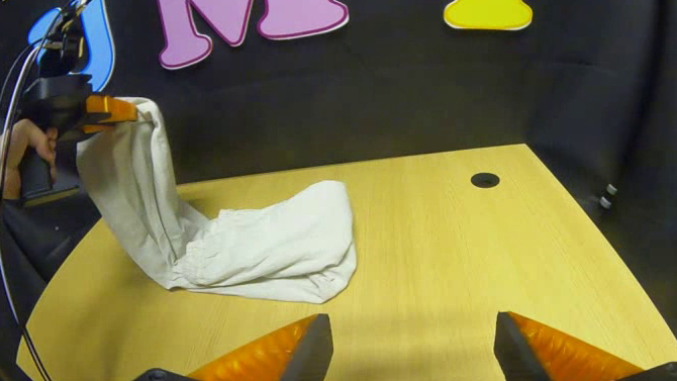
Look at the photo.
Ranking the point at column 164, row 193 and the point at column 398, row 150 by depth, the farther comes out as the point at column 398, row 150.
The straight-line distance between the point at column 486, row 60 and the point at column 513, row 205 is 309 millimeters.
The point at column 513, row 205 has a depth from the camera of 497 millimeters.
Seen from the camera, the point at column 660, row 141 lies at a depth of 410 millimeters.
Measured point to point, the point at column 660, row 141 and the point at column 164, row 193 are 941 millimeters apart.
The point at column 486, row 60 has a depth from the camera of 507 millimeters.
